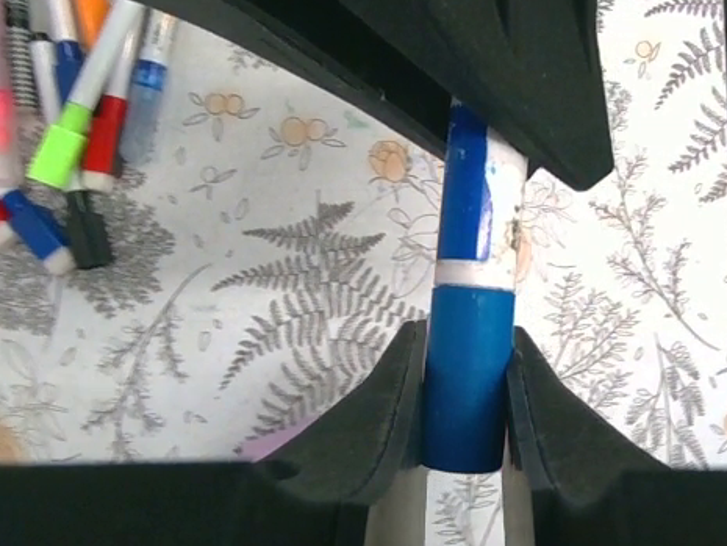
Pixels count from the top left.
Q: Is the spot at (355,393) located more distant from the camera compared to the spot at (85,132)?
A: no
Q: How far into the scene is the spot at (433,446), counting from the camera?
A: around 11.2 cm
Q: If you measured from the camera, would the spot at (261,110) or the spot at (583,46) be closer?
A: the spot at (583,46)
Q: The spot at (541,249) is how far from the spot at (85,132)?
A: around 19.9 cm
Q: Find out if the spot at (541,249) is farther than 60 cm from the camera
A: no
